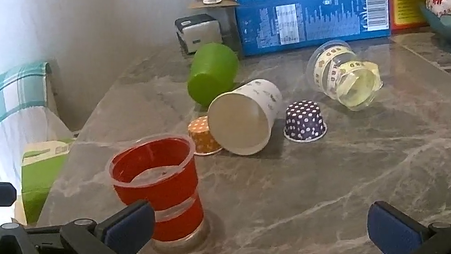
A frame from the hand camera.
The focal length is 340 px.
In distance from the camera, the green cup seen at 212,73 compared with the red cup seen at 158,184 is farther.
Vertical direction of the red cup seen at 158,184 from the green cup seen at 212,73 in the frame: down
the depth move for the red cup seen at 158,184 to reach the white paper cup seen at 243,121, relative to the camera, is farther
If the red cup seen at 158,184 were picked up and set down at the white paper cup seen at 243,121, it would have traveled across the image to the right.
